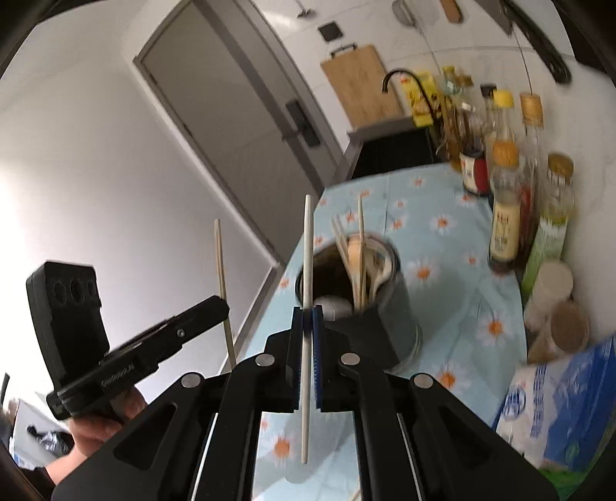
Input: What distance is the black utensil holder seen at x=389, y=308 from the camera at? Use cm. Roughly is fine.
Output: I'd estimate 19 cm.
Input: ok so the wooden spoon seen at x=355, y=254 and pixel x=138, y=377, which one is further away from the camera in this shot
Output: The wooden spoon seen at x=355, y=254 is deeper.
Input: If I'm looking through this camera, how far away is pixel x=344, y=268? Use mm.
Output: That's 269 mm.
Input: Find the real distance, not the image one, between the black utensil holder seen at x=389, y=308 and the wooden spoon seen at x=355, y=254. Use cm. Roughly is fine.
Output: roughly 7 cm
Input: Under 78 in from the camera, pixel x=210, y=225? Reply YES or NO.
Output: YES
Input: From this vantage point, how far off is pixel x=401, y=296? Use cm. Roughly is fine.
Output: The depth is 21 cm.
